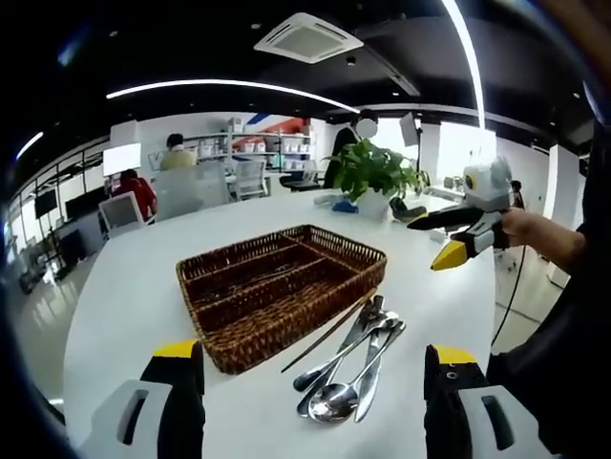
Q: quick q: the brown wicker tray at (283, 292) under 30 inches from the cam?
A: yes
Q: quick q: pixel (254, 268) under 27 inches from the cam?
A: yes
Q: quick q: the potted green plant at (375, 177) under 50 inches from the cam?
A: yes
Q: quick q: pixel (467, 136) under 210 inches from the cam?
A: yes
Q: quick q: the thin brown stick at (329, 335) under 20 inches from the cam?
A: yes
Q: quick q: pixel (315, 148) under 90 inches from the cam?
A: no
